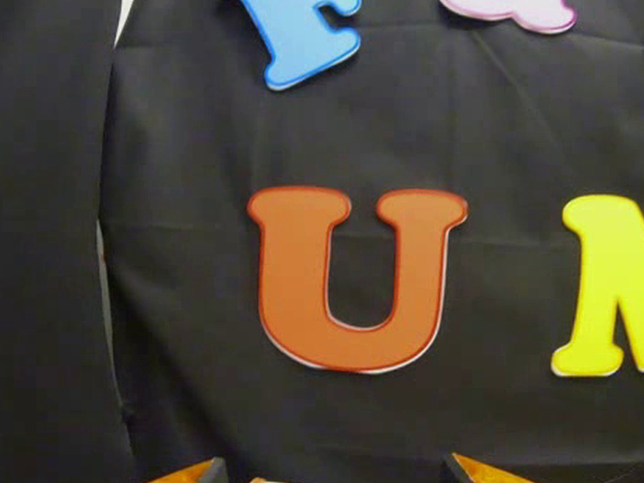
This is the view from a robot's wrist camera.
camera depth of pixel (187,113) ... 67.0 centimeters
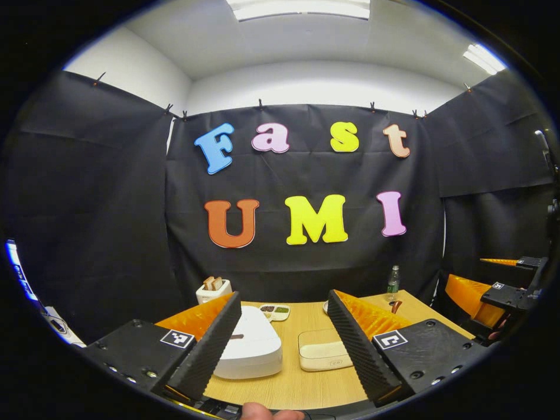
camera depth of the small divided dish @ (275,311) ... 74.5 centimeters
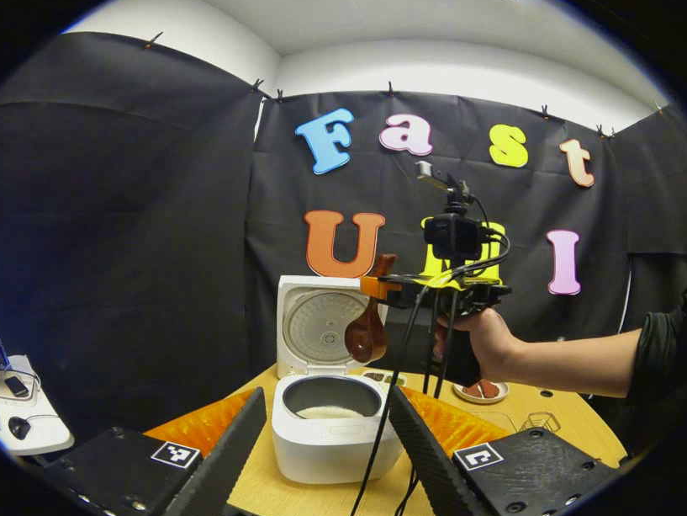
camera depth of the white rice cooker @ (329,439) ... 26.6 centimeters
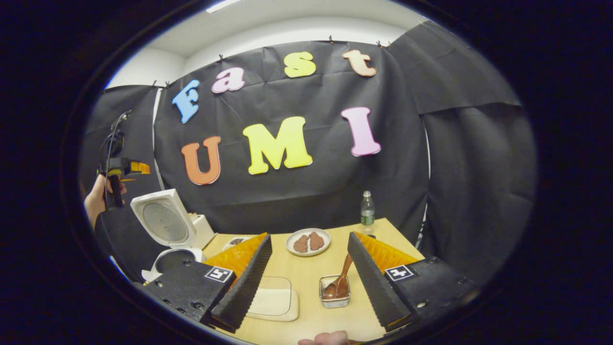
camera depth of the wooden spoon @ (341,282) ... 28.3 centimeters
